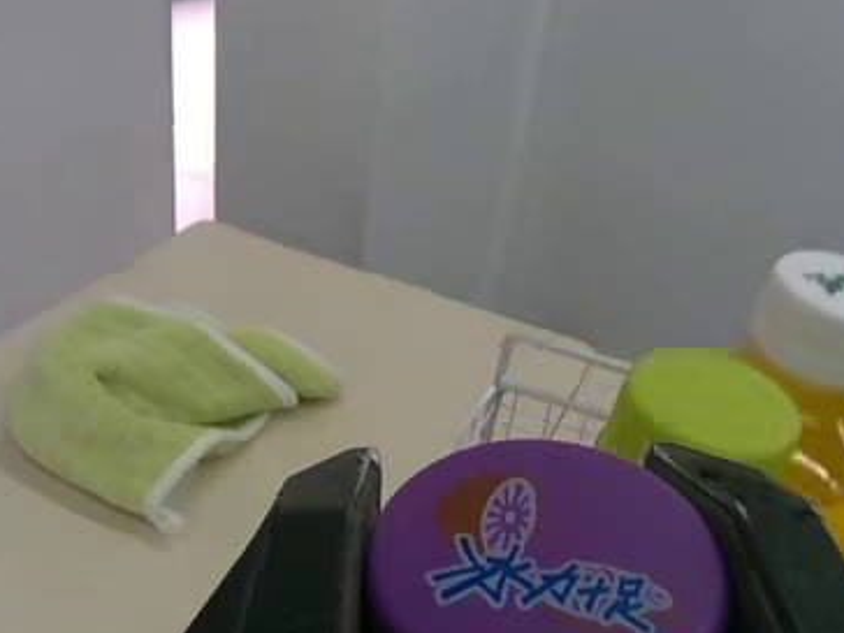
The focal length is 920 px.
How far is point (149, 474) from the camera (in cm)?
49.9
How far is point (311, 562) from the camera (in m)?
0.070
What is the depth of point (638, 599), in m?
0.071
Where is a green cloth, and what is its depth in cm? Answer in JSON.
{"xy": [140, 390], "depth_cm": 54.0}
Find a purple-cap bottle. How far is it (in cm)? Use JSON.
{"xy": [548, 583], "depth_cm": 7.3}
